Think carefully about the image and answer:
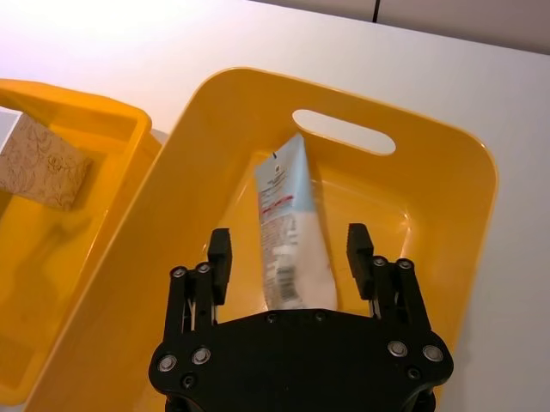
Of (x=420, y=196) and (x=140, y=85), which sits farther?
(x=140, y=85)

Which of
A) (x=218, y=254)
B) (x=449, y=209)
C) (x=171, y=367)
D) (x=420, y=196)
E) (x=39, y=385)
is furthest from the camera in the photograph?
(x=420, y=196)

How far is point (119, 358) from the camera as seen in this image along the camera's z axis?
251mm

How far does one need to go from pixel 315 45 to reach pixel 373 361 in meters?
0.346

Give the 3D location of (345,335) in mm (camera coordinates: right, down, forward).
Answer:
(23, 45, 115)

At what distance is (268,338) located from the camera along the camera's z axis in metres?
0.115

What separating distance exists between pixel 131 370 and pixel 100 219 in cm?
12.4

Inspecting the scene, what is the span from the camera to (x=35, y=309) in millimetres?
324

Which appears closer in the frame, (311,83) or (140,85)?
(311,83)

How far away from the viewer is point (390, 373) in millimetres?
102

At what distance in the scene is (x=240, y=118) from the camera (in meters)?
0.280

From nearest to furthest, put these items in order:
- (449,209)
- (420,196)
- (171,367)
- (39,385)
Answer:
1. (171,367)
2. (39,385)
3. (449,209)
4. (420,196)

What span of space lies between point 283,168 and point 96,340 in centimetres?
18.3

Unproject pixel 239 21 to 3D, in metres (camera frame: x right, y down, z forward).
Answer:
(-0.043, -0.212, 0.389)

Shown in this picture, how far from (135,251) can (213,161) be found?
9.6 centimetres

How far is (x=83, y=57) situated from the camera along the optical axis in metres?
0.401

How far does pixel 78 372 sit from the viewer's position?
0.713ft

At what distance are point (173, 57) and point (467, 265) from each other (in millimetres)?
364

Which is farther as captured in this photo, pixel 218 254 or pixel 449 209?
pixel 449 209

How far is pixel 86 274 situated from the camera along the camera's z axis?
264mm

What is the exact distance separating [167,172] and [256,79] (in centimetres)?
9.0

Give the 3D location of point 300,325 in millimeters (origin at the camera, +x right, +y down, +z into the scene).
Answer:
(8, 43, 119)

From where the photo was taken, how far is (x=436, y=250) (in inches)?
10.07
